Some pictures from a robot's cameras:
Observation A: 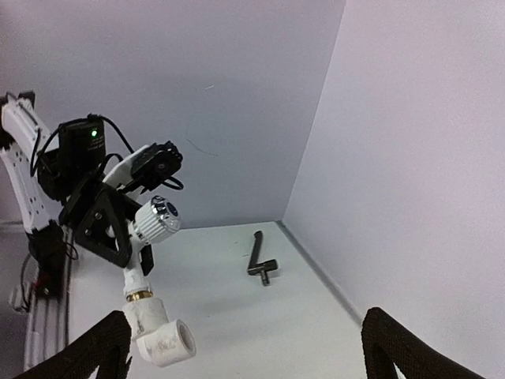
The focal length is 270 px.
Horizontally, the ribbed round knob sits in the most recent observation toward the left.
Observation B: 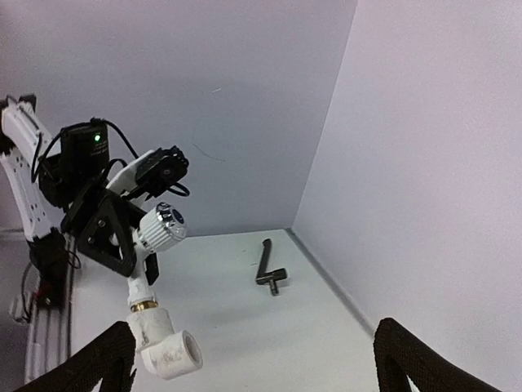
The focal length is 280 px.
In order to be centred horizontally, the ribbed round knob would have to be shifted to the right.
